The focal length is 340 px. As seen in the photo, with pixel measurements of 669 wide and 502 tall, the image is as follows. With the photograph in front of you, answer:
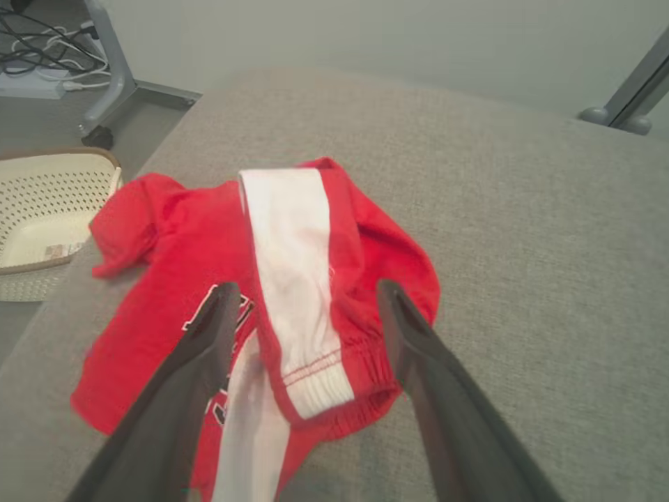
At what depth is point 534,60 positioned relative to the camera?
1.823ft

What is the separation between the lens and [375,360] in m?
0.12

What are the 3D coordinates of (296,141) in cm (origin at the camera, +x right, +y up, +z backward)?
(-3.2, 9.2, -29.0)

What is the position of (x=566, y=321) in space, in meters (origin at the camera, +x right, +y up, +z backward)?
(0.137, -0.042, -0.206)

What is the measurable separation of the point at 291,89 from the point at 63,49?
1.16 meters

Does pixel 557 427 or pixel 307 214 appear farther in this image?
pixel 557 427

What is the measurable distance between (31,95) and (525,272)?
1.28 metres

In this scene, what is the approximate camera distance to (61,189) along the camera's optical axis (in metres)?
0.67

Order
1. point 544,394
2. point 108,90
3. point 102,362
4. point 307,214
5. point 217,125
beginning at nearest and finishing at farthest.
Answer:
1. point 307,214
2. point 102,362
3. point 544,394
4. point 217,125
5. point 108,90

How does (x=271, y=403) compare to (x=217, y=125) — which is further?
(x=217, y=125)

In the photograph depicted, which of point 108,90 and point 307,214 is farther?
point 108,90

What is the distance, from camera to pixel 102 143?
758 mm

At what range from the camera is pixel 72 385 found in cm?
17.1

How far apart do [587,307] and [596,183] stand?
12.9cm

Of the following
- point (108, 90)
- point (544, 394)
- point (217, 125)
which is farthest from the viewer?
point (108, 90)

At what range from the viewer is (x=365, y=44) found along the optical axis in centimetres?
60.9

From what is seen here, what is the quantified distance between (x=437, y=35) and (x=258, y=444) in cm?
63.7

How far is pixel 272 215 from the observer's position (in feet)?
0.40

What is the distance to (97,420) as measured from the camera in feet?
0.50

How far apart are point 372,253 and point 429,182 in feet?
0.41

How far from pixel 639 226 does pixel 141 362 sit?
338mm

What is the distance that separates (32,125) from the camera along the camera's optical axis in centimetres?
85.0

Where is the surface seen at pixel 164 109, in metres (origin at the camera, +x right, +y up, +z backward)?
(-0.419, 0.348, -0.829)
